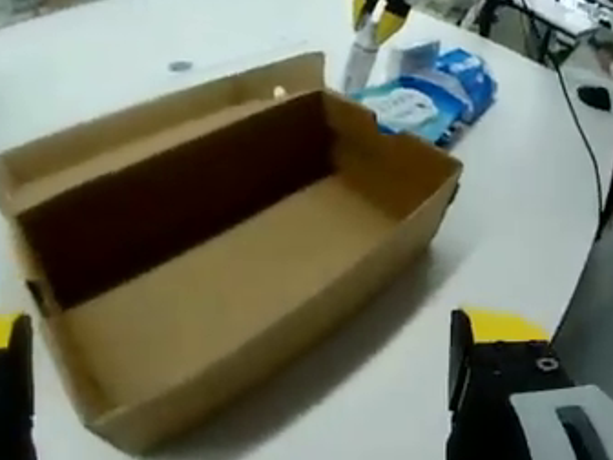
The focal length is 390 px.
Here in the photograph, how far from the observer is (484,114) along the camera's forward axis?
0.519 meters

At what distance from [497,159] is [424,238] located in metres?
0.226

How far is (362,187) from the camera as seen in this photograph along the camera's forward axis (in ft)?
1.210

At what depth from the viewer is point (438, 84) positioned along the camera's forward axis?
0.478 metres

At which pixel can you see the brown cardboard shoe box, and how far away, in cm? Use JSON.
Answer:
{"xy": [247, 260], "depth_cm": 30.9}

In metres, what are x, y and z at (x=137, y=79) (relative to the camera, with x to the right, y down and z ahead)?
(-0.250, -0.220, 0.502)

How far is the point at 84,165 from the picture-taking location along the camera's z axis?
343mm

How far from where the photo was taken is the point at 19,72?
0.502 metres

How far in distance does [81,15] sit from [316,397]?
0.960 metres

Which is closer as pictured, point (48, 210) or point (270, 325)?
point (270, 325)

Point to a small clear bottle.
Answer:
(362, 64)

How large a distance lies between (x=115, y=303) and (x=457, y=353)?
243mm

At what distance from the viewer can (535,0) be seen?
79.3 centimetres

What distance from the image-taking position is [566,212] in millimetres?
386

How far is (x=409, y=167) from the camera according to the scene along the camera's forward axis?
316mm

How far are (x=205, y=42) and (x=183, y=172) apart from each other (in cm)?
44.6

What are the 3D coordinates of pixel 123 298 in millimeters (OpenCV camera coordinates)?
(-135, 57, 267)

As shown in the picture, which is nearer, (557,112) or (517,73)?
(557,112)

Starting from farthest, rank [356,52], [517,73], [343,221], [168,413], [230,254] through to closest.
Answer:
1. [517,73]
2. [356,52]
3. [343,221]
4. [230,254]
5. [168,413]
